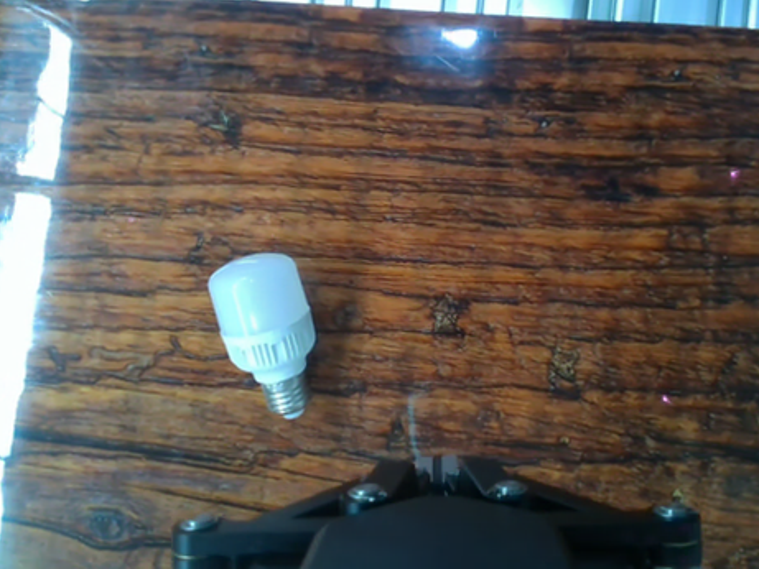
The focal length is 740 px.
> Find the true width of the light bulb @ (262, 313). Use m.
0.047
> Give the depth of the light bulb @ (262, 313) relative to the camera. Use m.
0.397
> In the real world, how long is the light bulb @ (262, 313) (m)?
0.097
